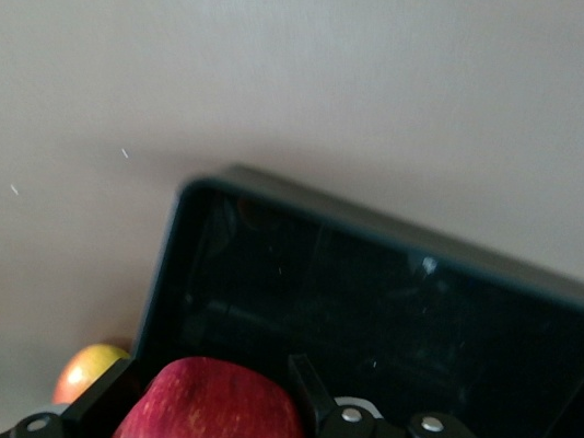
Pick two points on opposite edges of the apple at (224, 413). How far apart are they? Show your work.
Real size ≈ 4.9 cm
Edge pixels: (128, 413), (298, 413)
Size in the image = 298 − 128 = 170 px
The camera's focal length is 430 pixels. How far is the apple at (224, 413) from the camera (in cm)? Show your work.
Distance = focal length × real size / size in the image = 430 × 4.9 / 170 = 12.4 cm
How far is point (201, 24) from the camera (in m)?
0.267
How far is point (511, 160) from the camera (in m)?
0.274
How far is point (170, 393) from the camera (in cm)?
12.1
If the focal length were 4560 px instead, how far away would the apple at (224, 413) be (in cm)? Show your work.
Distance = focal length × real size / size in the image = 4560 × 4.9 / 170 = 131.4 cm
